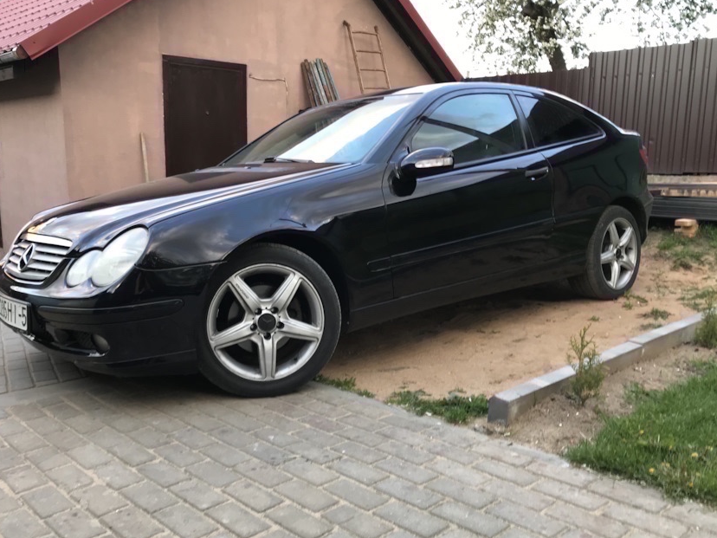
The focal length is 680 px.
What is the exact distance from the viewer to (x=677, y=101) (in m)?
9.94

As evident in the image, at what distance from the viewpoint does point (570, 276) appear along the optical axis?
537 cm

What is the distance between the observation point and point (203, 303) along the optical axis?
134 inches

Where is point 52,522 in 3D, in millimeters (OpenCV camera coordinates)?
(-1117, 926, 2472)

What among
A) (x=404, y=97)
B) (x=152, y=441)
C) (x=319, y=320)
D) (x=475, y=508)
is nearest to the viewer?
(x=475, y=508)

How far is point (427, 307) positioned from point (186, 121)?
5468mm

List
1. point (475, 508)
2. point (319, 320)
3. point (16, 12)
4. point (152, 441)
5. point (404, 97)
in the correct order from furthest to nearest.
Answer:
point (16, 12)
point (404, 97)
point (319, 320)
point (152, 441)
point (475, 508)

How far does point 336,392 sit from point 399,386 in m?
0.38

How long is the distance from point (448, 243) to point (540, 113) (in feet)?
5.10

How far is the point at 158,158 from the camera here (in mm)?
8315

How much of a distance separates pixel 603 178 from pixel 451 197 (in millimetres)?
1753

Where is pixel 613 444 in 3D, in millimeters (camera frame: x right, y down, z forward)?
(1106, 759, 2978)

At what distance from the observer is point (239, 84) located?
9.20 metres

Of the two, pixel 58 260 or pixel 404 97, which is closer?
pixel 58 260

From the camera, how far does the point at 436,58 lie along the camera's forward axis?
11.6 metres

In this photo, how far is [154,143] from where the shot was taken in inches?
326

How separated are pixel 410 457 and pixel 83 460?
4.69 feet

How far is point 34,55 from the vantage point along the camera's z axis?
677 cm

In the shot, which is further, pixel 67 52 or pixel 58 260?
pixel 67 52

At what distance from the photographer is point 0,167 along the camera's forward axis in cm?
877

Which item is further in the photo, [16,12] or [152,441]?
[16,12]

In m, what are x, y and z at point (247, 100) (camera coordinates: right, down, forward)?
(-1.52, -2.29, 9.30)

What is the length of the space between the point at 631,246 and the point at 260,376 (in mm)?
3571
